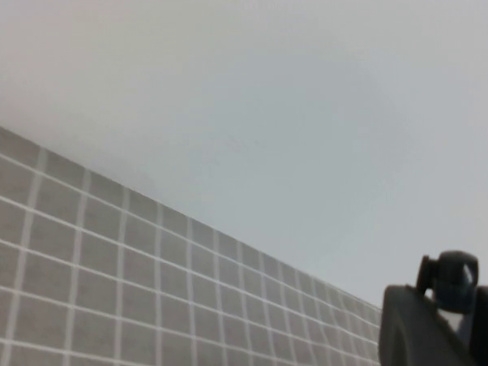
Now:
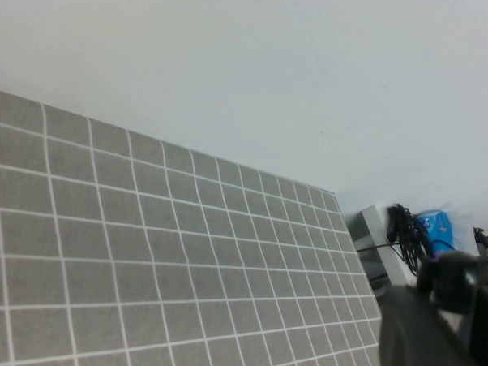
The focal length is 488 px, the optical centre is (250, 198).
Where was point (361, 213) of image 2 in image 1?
hidden
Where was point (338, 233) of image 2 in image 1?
hidden
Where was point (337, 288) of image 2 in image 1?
out of view
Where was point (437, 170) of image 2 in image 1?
out of view
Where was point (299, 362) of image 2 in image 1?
out of view
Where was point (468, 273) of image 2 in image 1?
on the gripper
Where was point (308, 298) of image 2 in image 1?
out of view
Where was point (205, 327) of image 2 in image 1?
out of view
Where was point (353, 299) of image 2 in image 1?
out of view
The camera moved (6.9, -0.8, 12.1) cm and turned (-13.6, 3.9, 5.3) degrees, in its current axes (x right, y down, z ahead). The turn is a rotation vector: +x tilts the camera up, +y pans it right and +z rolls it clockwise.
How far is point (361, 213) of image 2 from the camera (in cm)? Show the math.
Match in image 1: hidden, so can't triangulate
Estimated depth ≈ 106.1 cm
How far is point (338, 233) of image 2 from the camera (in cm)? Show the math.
Match in image 1: hidden, so can't triangulate
Estimated depth ≈ 91.2 cm
